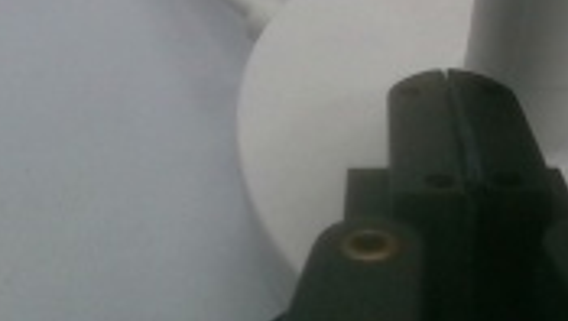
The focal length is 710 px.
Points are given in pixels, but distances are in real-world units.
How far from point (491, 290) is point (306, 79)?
6.2 centimetres

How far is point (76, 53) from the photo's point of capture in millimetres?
179

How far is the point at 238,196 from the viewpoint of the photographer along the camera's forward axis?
151mm

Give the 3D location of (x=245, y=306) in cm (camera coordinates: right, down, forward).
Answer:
(-0.7, 2.7, 13.8)

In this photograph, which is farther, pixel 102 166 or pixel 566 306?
pixel 102 166

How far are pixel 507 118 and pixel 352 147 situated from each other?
0.035 m

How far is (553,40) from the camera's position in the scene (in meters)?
0.083

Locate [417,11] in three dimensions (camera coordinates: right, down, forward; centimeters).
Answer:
(2.6, -2.9, 13.5)

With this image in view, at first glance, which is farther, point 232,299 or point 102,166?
point 102,166

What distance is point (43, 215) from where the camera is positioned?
0.154 m

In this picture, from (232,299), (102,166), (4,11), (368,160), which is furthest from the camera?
(4,11)

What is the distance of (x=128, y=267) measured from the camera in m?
0.145

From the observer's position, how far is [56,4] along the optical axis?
18.9 centimetres

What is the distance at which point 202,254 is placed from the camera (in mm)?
145

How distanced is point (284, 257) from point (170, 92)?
8.1cm

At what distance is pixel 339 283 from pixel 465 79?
41 millimetres

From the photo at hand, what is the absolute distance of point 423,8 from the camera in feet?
0.444

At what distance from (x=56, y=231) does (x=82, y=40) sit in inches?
2.10

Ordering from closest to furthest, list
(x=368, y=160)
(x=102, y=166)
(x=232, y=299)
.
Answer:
1. (x=368, y=160)
2. (x=232, y=299)
3. (x=102, y=166)

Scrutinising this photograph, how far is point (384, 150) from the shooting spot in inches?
4.33

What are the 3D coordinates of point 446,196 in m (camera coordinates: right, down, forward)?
(0.017, 0.004, 0.073)

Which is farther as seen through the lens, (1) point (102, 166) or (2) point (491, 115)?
(1) point (102, 166)

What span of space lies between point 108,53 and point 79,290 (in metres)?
0.061
